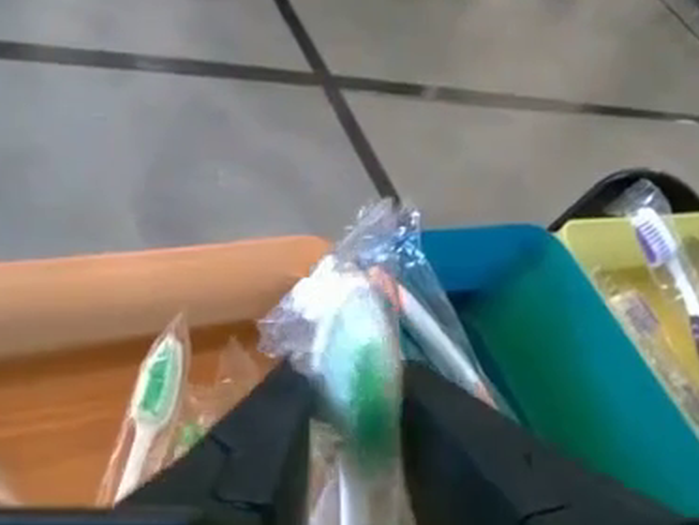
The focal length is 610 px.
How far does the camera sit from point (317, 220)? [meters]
1.693 m.

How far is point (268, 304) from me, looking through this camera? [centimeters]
25.2 cm.

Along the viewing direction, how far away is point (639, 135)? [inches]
123.1 in.

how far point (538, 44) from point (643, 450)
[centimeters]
341.6 cm.

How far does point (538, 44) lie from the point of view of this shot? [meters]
3.346 m.

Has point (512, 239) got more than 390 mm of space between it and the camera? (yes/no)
No.

